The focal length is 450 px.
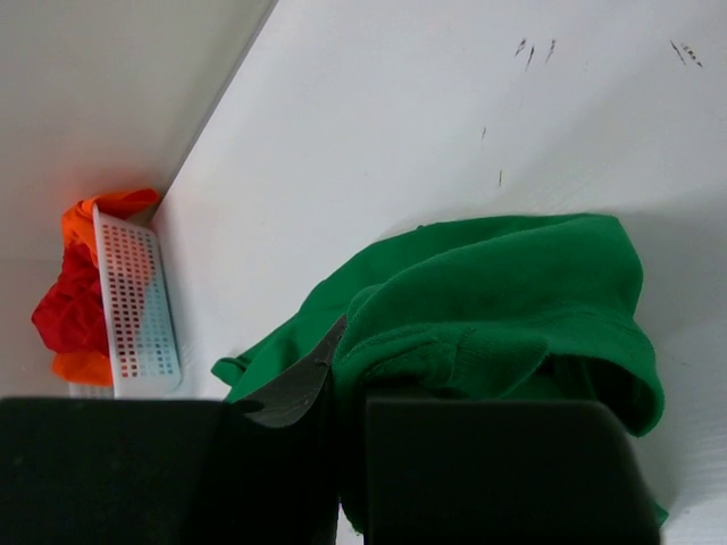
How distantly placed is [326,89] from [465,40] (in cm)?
16.4

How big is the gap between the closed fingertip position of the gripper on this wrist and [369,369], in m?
0.052

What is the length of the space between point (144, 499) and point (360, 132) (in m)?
0.407

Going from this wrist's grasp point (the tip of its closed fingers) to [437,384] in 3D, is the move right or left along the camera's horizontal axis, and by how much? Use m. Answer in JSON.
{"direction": "right", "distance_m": 0.020}

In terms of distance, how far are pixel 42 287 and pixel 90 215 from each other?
0.262 metres

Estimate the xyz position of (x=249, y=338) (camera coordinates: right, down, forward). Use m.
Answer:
(-0.152, 0.085, 0.545)

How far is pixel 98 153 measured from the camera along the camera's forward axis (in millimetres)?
663

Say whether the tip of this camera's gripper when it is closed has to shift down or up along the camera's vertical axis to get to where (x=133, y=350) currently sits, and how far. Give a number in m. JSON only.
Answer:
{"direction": "down", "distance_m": 0.096}

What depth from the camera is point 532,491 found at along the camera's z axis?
30 millimetres

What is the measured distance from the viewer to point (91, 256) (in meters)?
0.686

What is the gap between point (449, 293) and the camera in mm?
134

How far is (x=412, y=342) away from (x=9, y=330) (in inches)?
36.57

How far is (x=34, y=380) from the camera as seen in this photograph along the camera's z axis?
755mm

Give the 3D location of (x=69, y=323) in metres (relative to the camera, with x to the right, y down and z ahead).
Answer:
(-0.458, 0.081, 0.665)

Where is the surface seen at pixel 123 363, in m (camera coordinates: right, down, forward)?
(-0.342, 0.129, 0.603)

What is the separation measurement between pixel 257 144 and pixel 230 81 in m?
0.128

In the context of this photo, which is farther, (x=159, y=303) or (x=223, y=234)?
(x=159, y=303)

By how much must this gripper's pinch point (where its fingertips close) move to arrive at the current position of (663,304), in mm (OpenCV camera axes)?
(162, 0, 89)

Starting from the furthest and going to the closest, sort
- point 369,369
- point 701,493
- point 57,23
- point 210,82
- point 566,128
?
point 210,82 → point 57,23 → point 566,128 → point 701,493 → point 369,369

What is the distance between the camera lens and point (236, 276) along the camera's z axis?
22.42 inches

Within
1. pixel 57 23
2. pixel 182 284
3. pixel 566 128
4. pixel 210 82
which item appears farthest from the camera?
pixel 182 284

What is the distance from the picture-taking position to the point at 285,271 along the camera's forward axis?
0.493 m

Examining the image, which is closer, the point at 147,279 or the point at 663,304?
the point at 663,304

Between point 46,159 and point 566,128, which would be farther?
point 46,159

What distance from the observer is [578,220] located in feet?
0.805

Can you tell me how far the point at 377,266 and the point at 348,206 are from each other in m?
0.095

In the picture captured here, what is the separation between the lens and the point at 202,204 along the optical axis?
2.119 ft
